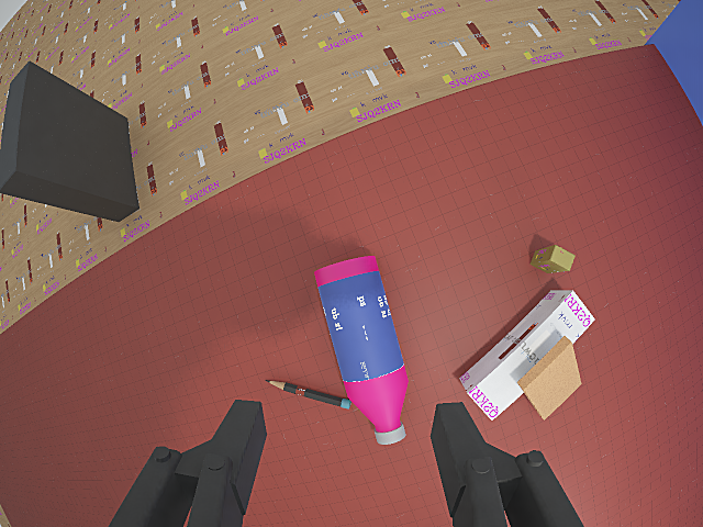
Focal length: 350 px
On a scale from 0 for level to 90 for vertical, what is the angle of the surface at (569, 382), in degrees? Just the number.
43

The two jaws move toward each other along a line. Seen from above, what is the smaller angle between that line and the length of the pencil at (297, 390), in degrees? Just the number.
12

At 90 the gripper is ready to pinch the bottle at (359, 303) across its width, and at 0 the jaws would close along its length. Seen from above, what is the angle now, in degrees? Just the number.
74

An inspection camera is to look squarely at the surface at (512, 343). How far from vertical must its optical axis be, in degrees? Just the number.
90

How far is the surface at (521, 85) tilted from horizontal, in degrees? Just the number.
0

